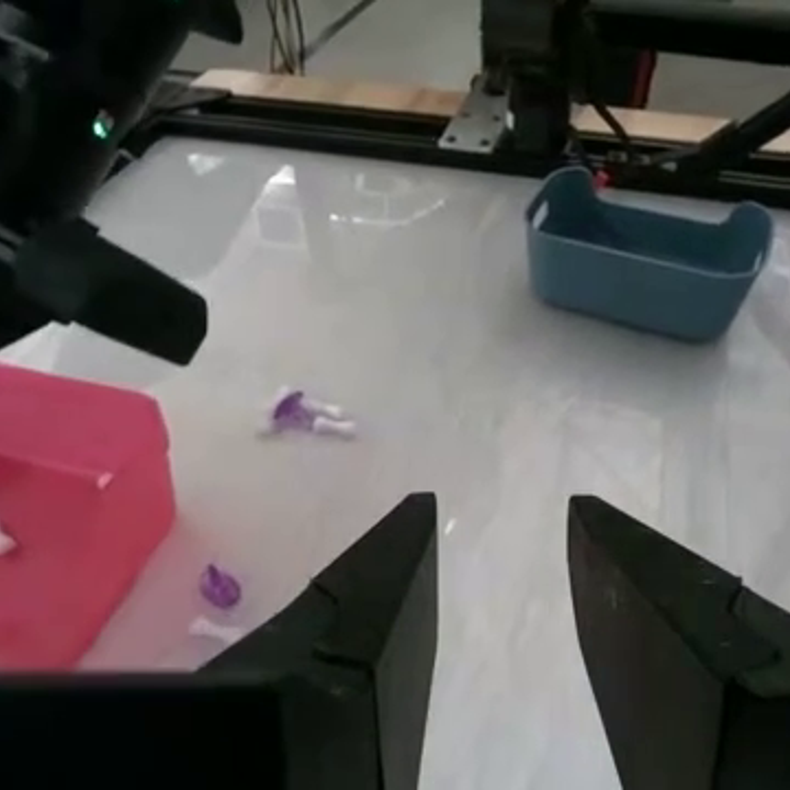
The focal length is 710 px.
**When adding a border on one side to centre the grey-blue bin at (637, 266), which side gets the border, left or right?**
Right.

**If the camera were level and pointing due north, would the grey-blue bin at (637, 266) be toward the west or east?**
East.

